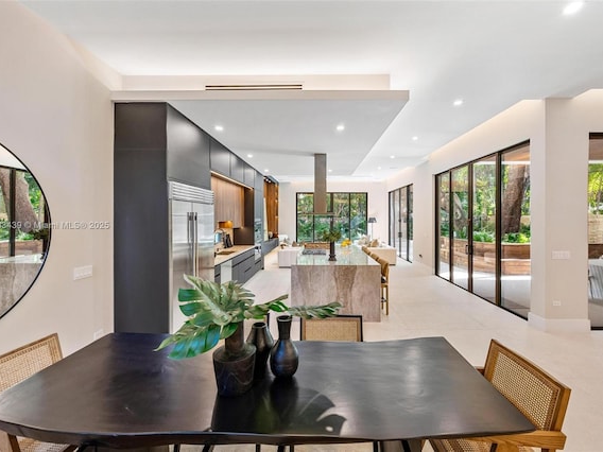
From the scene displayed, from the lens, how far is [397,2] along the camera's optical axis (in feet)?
7.28

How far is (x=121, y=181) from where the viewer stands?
3.41 metres

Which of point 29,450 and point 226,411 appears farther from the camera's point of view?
point 29,450

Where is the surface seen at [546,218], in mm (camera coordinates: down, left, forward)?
(-112, -3419, 3806)

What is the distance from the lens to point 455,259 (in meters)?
6.56

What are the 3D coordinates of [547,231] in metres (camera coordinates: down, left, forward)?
(0.08, -3.43, 3.81)

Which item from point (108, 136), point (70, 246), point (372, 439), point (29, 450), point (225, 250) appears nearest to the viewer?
point (372, 439)

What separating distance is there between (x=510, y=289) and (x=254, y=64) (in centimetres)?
531

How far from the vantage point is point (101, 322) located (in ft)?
10.6

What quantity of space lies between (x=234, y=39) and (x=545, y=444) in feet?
11.7

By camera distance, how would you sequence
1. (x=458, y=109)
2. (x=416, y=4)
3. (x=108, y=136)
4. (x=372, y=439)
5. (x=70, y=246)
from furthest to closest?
1. (x=458, y=109)
2. (x=108, y=136)
3. (x=70, y=246)
4. (x=416, y=4)
5. (x=372, y=439)

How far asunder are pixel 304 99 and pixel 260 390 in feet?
9.52

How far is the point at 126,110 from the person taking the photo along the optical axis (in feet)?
11.2

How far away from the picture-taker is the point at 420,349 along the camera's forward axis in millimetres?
1664

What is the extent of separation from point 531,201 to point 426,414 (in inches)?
173

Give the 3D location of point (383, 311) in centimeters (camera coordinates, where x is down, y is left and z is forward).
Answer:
(148, -144, 484)

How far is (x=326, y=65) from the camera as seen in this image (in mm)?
3247

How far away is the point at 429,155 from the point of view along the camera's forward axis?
25.1ft

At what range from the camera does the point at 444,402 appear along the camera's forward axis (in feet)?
3.84

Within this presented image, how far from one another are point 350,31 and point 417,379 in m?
2.83

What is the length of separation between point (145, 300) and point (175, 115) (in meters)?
2.28

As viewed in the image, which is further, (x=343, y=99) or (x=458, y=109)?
(x=458, y=109)

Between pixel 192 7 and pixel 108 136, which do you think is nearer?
pixel 192 7
